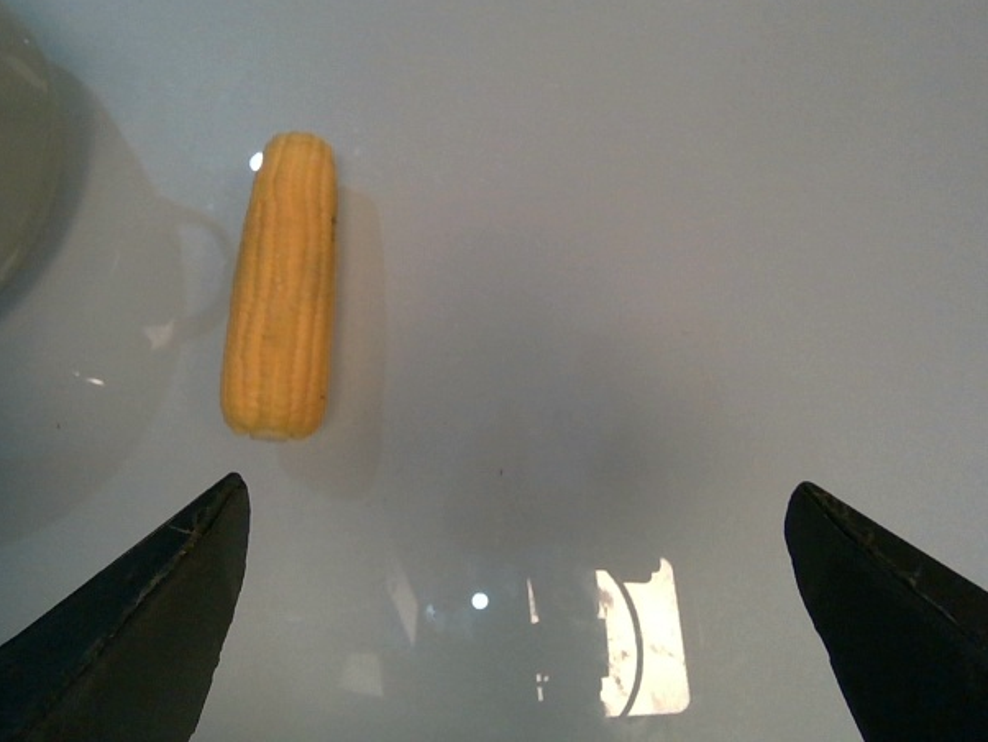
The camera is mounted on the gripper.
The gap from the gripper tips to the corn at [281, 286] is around 23.2 cm.
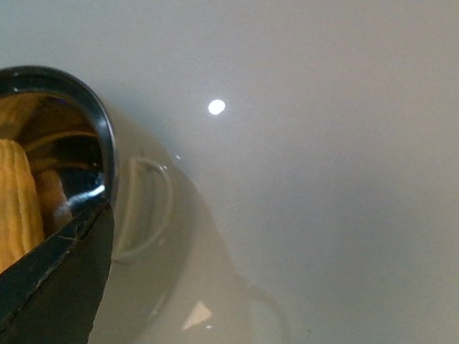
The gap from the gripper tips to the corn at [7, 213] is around 34.5 cm.
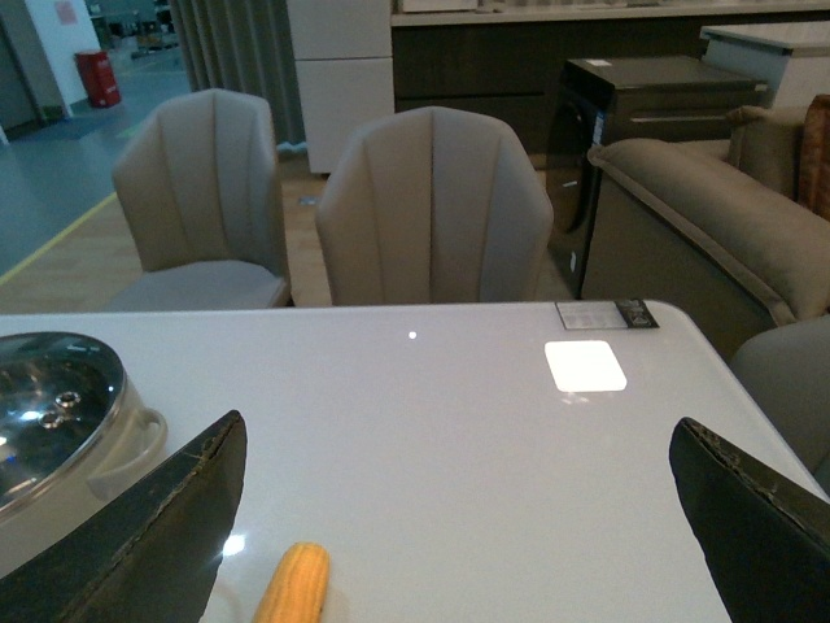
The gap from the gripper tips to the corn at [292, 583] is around 34.8 cm.
